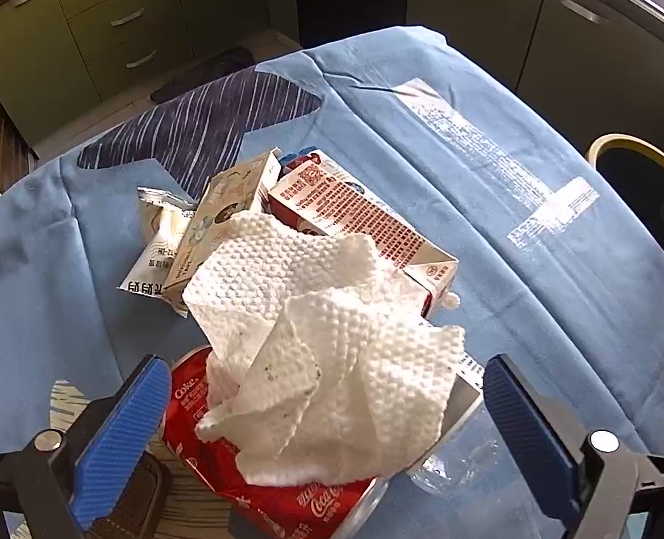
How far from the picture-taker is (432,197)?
28.8 centimetres

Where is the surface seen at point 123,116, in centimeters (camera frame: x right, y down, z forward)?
(-92.7, -67.1, 146.1)

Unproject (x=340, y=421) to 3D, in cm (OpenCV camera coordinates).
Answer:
(0.3, 5.6, 13.7)

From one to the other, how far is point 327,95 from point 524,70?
68.9 centimetres

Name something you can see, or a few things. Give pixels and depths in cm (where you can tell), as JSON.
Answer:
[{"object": "blue cloth", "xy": [12, 294], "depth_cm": 25.0}, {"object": "pale carton", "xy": [228, 224], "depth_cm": 19.9}, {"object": "crushed red cola can", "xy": [266, 498], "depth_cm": 14.0}, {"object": "crumpled white paper towel", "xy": [324, 345], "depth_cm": 13.0}, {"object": "red-and-white carton", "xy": [362, 224]}, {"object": "foil wrapper", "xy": [158, 243], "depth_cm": 23.3}]

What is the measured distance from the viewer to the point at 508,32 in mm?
717

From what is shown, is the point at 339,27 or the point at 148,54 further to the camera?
the point at 148,54

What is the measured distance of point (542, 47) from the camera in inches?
26.34

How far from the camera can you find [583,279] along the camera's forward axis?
0.822 ft

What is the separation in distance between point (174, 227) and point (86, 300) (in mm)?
93

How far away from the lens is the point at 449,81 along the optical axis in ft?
1.16

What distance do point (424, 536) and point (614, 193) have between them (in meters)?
0.33

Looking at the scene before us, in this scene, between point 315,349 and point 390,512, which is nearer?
point 315,349

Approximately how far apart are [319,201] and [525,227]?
164 mm

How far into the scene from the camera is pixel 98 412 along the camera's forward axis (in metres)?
0.08

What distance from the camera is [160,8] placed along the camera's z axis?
4.058 ft

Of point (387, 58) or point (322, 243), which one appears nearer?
point (322, 243)

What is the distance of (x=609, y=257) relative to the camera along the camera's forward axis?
10.21 inches
